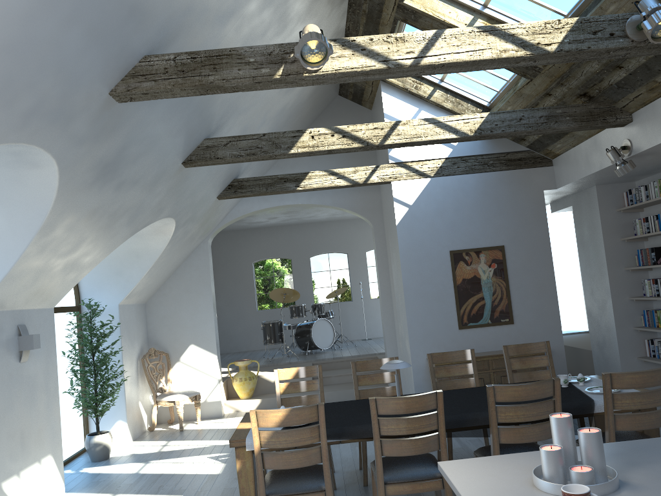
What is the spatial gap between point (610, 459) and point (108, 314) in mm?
6604

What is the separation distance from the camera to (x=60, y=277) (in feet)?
17.3

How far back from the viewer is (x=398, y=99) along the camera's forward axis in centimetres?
778

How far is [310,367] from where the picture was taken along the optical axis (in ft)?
18.2

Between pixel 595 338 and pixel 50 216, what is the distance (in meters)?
7.22

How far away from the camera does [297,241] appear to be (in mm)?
14046

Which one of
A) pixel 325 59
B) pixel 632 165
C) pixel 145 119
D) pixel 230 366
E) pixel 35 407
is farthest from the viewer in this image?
pixel 230 366

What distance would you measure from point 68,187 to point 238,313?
992cm

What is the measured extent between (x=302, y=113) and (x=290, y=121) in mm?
284

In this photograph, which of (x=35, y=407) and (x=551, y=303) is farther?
(x=551, y=303)

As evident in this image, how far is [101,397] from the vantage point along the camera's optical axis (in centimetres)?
685

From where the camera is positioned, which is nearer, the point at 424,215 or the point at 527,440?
the point at 527,440

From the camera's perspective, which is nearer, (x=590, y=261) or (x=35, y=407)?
(x=35, y=407)

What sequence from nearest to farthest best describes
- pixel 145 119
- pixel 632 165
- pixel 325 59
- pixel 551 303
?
1. pixel 325 59
2. pixel 145 119
3. pixel 632 165
4. pixel 551 303

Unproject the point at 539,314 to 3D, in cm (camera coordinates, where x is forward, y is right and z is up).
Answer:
(758, 277, -88)

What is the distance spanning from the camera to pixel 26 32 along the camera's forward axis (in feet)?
8.98

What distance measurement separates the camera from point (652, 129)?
5484 millimetres

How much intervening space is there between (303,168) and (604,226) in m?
4.41

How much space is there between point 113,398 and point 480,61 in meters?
5.74

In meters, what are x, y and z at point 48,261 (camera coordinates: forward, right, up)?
(4.80, -2.37, -0.11)

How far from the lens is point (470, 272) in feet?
25.0

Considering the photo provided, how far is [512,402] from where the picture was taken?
4.22 meters

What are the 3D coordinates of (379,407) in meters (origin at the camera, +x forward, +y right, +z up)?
(3.57, 0.31, -0.99)
